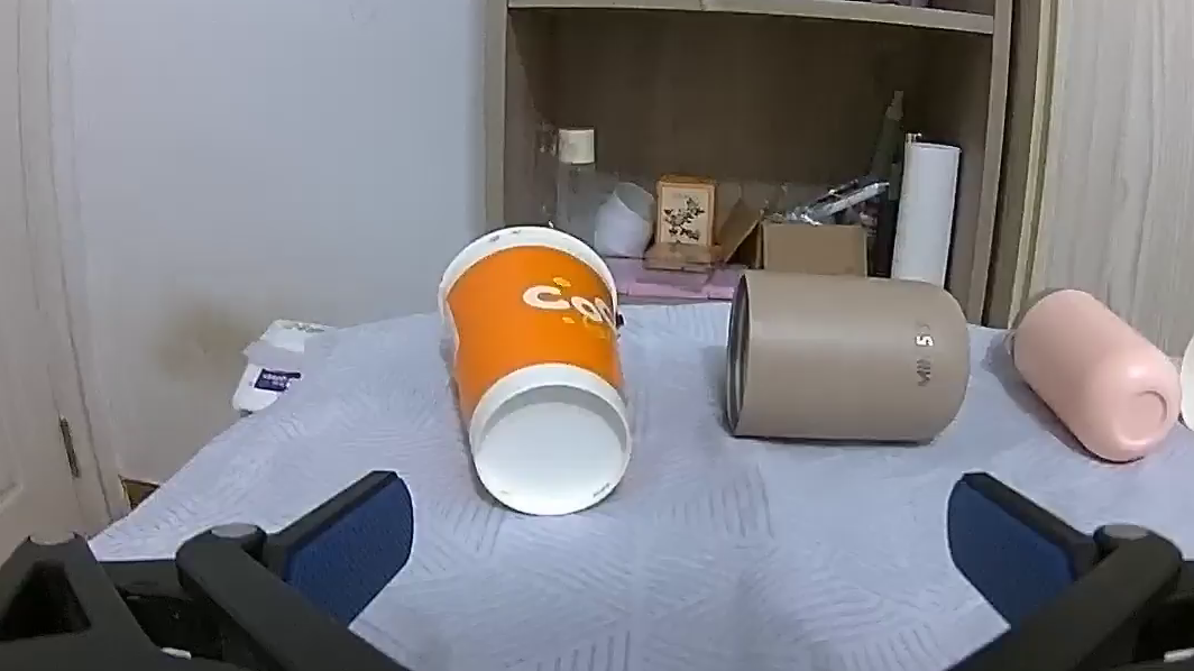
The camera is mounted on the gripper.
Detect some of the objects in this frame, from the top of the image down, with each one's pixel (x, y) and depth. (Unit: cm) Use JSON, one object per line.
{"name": "white paper roll", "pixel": [928, 190], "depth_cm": 83.7}
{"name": "white paper cup", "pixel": [624, 221], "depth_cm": 98.3}
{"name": "cardboard box", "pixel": [800, 248], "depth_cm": 90.8}
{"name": "orange paper cup", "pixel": [529, 312], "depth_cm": 34.1}
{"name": "beige cylindrical cup", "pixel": [809, 357], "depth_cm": 35.2}
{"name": "pink bottle", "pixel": [1118, 395], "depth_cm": 34.9}

